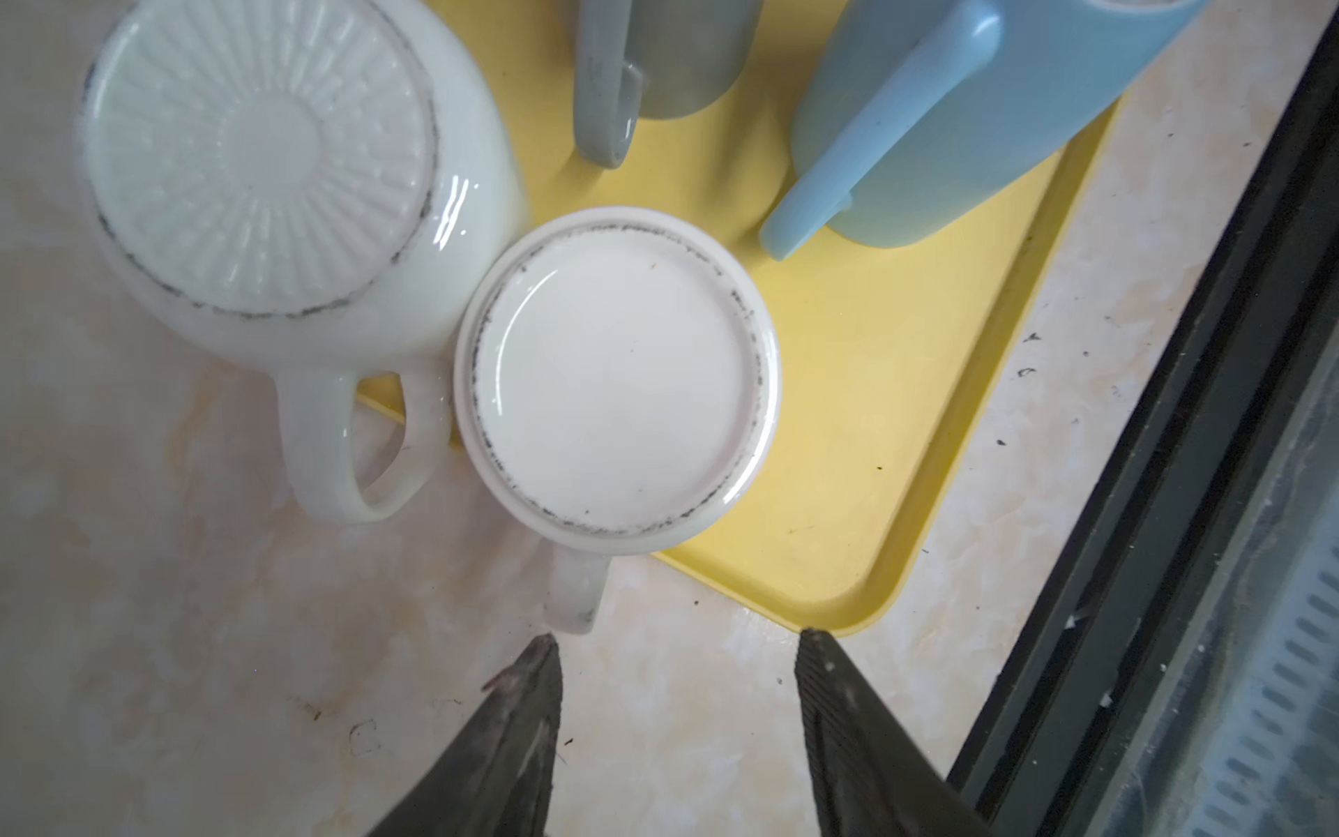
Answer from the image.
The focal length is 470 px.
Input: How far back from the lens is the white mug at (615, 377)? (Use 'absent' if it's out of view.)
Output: Approx. 11.4 cm
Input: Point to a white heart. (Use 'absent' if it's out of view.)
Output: absent
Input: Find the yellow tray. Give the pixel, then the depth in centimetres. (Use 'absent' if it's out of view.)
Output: (904, 436), 19.9 cm
